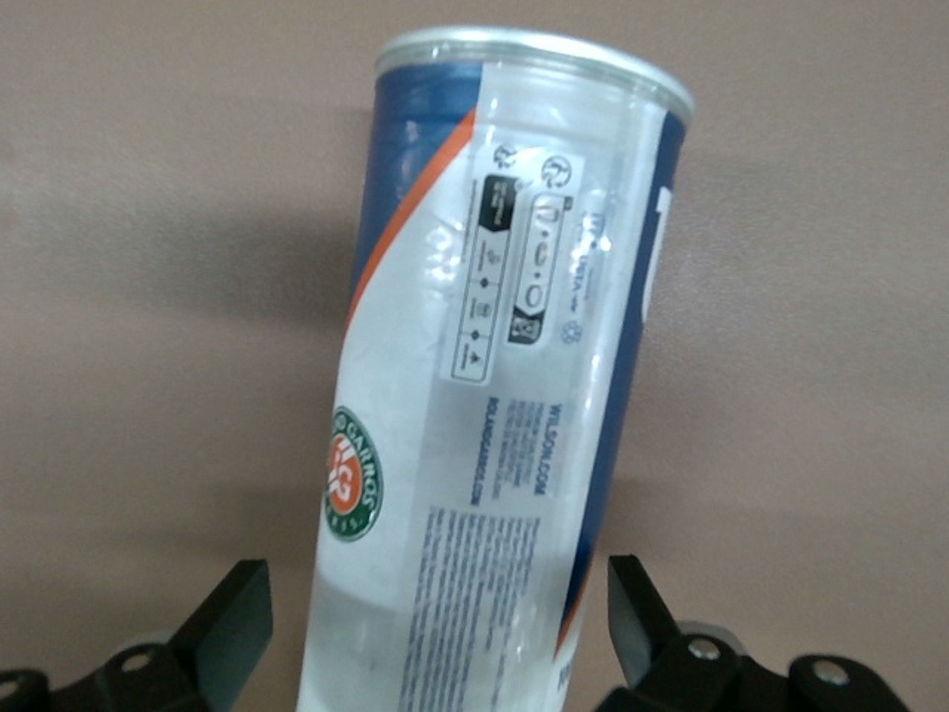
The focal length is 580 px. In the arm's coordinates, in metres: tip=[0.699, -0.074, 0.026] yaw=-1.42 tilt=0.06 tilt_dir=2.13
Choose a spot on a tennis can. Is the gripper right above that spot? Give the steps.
Tennis can: at (490, 401)
Spot straight below the gripper: (440, 567)
Offset right in the picture ~ 0.016 m
Offset up in the picture ~ 0.057 m
Picture right, in the arm's axes = (cos(yaw), sin(yaw)) = (cos(-1.42), sin(-1.42)) = (0.150, -0.989)
Picture up, in the arm's axes = (-sin(yaw), cos(yaw)) = (0.989, 0.150)
Move = offset right * picture right + offset up * picture up = 0.016 * (0.150, -0.989) + 0.057 * (0.989, 0.150) = (0.059, -0.007) m
Target = tip + move = (0.699, -0.074) + (0.059, -0.007) = (0.758, -0.081) m
Distance to move = sqrt(0.059**2 + (-0.007)**2) = 0.059 m
Lined up (within 0.02 m)? 0.059 >= 0.02, so no
